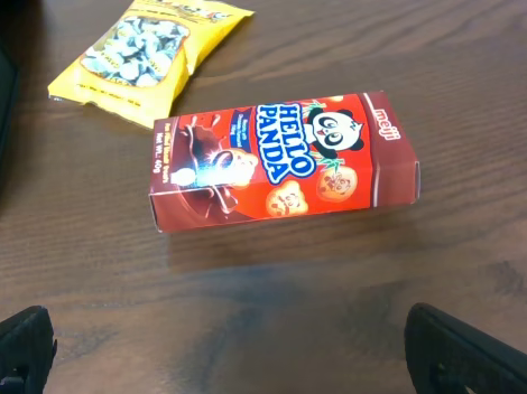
- Rotate the picture 90 degrees anticlockwise: which edge, top or bottom, is the yellow packet near [128, 76] now closer to?
- Bottom.
- Going by the picture, should the yellow packet near [128, 76] be shifted right or left to make it more off-centre?
- Left.
